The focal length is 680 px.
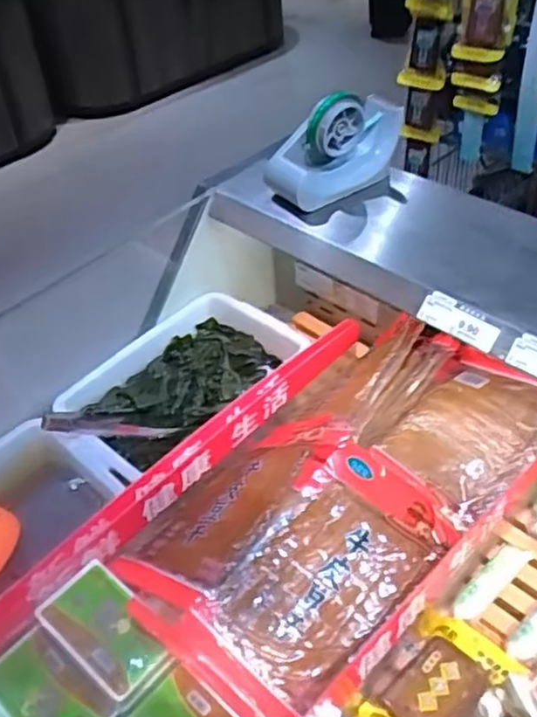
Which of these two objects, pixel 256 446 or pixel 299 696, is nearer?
pixel 299 696

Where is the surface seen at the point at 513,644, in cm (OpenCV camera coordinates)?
(27.8, 32.3, 77.0)

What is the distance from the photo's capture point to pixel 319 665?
28.23 inches

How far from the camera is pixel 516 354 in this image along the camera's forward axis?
0.78 meters

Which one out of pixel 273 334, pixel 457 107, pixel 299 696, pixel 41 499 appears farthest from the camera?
pixel 457 107

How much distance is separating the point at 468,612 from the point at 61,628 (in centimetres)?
46.7

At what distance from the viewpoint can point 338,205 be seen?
1.01 meters

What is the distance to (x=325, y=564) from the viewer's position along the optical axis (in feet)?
2.52

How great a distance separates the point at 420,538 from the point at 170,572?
0.954 ft

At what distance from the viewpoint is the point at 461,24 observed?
1660 mm

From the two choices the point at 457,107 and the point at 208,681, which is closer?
the point at 208,681

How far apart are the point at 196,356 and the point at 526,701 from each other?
650 mm

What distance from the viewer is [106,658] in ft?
2.36

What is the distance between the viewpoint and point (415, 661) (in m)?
0.76

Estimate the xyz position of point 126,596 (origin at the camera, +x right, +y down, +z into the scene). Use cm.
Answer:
(-15.9, 26.6, 76.3)

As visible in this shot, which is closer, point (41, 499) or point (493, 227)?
point (41, 499)

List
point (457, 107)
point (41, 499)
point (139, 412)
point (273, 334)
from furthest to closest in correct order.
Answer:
point (457, 107) → point (273, 334) → point (139, 412) → point (41, 499)

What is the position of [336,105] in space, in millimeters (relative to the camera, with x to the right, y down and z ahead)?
(96, -355, 949)

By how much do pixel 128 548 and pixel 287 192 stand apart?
1.788ft

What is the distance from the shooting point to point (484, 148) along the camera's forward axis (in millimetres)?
1805

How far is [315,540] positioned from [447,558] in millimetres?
147

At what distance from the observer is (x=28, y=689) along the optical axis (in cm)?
73.2

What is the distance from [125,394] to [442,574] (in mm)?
523
